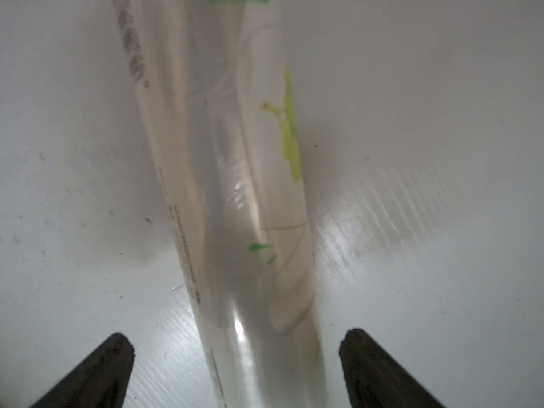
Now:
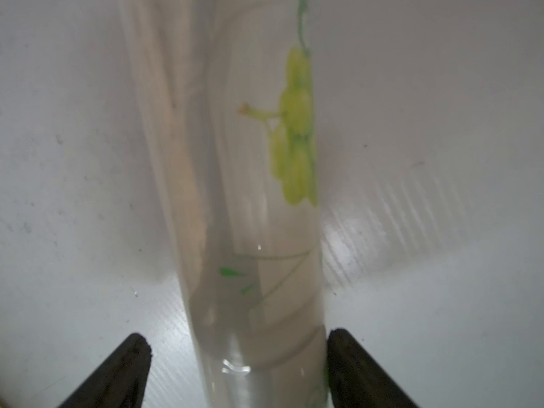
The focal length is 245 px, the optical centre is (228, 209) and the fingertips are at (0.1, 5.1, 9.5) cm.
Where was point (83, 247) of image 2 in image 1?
[69, 254]
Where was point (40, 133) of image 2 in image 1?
[24, 152]
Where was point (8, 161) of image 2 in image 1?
out of view
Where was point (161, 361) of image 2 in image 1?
[148, 358]
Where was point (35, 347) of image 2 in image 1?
[29, 353]
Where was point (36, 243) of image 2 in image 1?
[26, 253]
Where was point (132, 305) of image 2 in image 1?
[117, 306]
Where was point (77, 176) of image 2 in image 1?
[60, 189]
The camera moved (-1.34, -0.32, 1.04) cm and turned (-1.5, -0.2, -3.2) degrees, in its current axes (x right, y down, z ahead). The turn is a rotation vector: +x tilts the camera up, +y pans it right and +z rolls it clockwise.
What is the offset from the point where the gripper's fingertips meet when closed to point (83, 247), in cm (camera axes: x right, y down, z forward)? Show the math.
Same point in image 1: (69, 254)
Lens distortion: small
With the camera's turn undone = (69, 254) rotated by (1.5, 0.2, 3.2) degrees = (69, 238)
Parallax in x = 69 - 83 = -14 px
Pixels from centre = 69 - 228 = -159 px
Depth = (focal length × move right - pixels from centre × move ahead) / parallax = (245 × (-1.34) - (-159) × 1.04) / (-14) = (-328.3 - (-165.36)) / (-14) = -162.94 / (-14) = 11.6 cm
Right of the camera = (x - centre x) × depth / focal length = (83 - 228) × 11.6 / 245 = -6.9 cm
Down from the camera = (y - centre y) × depth / focal length = (247 - 209) × 11.6 / 245 = 1.8 cm
From the fingertips = (right, down, depth) - fingertips = (-6.9, 1.8, 11.6) - (0.1, 5.1, 9.5) = (-7.0, -3.3, 2.1) cm
Between the fingers? no
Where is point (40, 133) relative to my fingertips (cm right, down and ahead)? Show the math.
Same point in image 1: (24, 152)
Lens distortion: small
With the camera's turn undone = (24, 152) rotated by (1.5, 0.2, 3.2) degrees = (28, 134)
Parallax in x = 28 - 40 = -12 px
Pixels from centre = 28 - 228 = -200 px
Depth = (focal length × move right - pixels from centre × move ahead) / parallax = (245 × (-1.34) - (-200) × 1.04) / (-12) = (-328.3 - (-208)) / (-12) = -120.3 / (-12) = 10.0 cm
Right of the camera ≈ -7.7 cm
Down from the camera ≈ -2.9 cm
From the fingertips = (right, down, depth) - fingertips = (-7.7, -2.9, 10.0) - (0.1, 5.1, 9.5) = (-7.8, -8.0, 0.5) cm
Between the fingers? no
